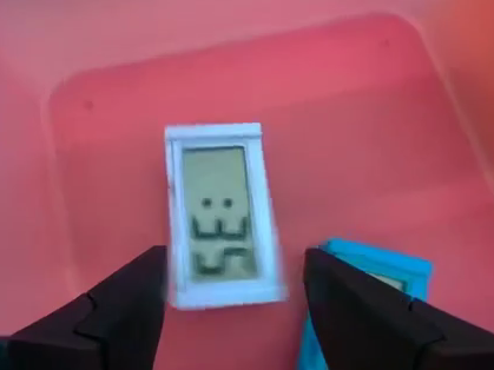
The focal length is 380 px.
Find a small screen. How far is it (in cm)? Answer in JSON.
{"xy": [219, 211], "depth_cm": 12.6}
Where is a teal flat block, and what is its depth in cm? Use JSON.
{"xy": [399, 264], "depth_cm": 12.3}
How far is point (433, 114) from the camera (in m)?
0.157
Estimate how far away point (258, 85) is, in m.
0.157
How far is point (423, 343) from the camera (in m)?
0.058
